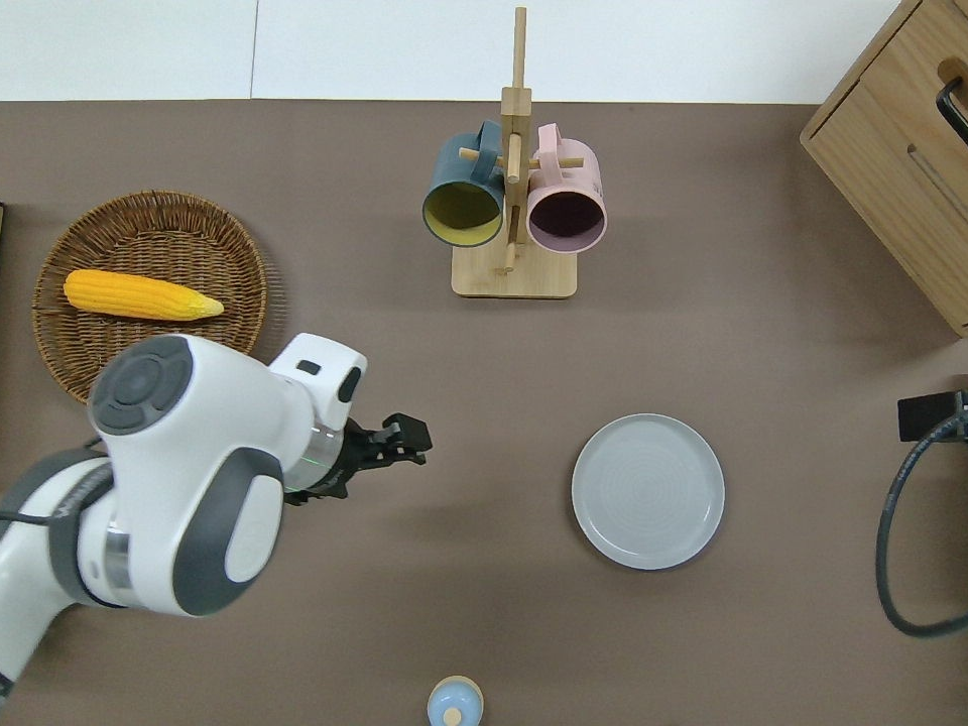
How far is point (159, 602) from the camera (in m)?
0.423
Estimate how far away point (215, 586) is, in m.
0.430
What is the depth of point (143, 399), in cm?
40.9
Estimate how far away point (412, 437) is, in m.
0.655
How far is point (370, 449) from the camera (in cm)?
63.9
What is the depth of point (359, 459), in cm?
61.9
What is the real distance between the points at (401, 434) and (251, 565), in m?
0.203
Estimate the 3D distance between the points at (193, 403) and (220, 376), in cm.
2.6
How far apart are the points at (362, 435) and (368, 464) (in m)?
0.038
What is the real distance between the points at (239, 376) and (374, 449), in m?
0.205
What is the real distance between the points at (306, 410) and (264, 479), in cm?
7.7
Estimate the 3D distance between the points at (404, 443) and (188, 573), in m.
0.255
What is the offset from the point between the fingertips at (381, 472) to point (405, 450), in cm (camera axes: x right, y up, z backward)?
3.5, 3.0, 5.1
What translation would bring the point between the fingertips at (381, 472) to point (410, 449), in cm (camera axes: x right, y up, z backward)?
4.1, 3.1, 5.2
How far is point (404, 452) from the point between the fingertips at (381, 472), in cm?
7.4
